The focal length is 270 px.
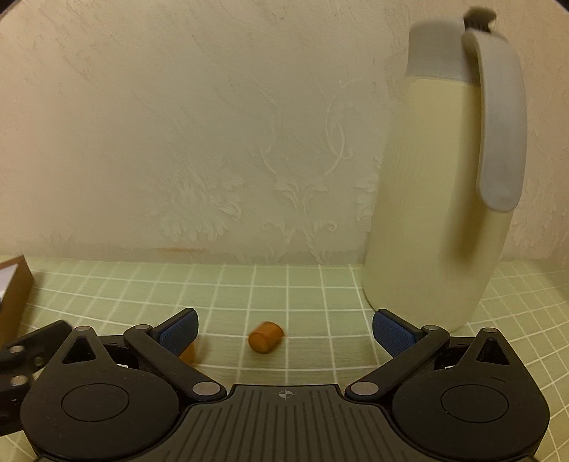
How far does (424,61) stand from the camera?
0.518 feet

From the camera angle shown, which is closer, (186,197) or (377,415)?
(377,415)

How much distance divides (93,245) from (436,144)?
0.45m

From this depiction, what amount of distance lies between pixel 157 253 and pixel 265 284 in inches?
6.59

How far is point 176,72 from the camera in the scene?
0.789ft

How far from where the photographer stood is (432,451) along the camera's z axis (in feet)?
0.10

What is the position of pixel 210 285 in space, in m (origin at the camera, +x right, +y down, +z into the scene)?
(-0.083, 0.060, 0.289)

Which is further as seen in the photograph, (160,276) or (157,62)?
(160,276)

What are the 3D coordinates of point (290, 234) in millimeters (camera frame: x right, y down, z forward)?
(8, 5, 332)

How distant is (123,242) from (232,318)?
0.21m

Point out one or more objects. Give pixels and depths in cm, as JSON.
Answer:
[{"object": "small orange-brown stubby fruit", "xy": [266, 338], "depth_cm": 20.8}]

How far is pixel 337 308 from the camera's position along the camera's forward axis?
26.2 centimetres

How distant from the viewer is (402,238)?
0.21 meters

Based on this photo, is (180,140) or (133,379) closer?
(133,379)

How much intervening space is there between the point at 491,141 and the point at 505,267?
1.135 feet

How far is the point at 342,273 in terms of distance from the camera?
31.3cm

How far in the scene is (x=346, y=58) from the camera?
23.6cm

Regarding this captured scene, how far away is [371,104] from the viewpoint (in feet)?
0.85
